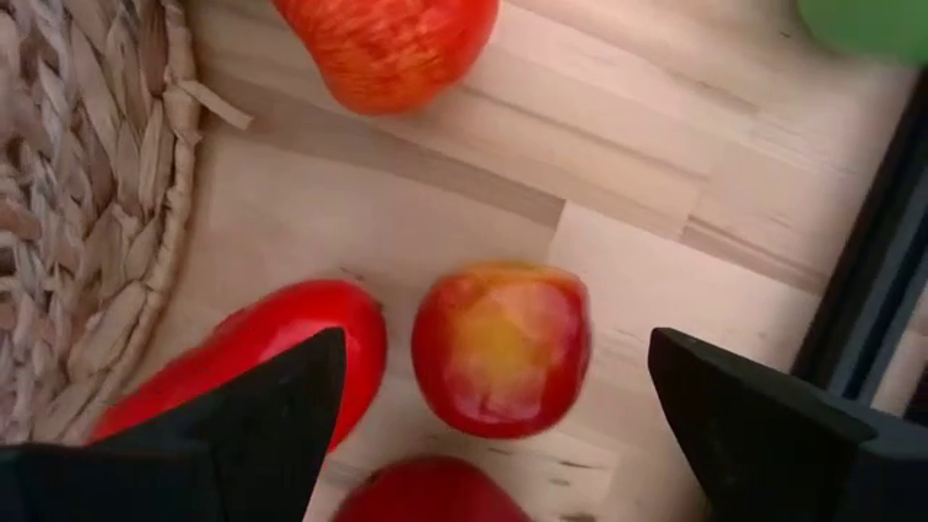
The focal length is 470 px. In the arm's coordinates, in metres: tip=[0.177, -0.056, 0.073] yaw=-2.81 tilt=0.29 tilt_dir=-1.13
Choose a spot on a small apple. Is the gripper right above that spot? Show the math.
Small apple: pixel (503, 348)
Spot straight below the gripper: (499, 322)
Gap right in the image ≈ 0.002 m
Gap up in the image ≈ -0.007 m
Image right, in the arm's axes = (cos(yaw), sin(yaw)) = (cos(-2.81), sin(-2.81)) = (-0.946, -0.326)
Image up, in the arm's axes = (-sin(yaw), cos(yaw)) = (0.326, -0.946)
Move = gap right × image right + gap up × image up = 0.002 × (-0.946, -0.326) + (-0.007) × (0.326, -0.946) = (-0.004, 0.006) m
Target = tip + move = (0.177, -0.056) + (-0.004, 0.006) = (0.173, -0.050) m
Distance to move = √((-0.004)² + 0.006²) = 0.007 m
Lined up (within 0.02 m)? 0.007 < 0.02, so yes
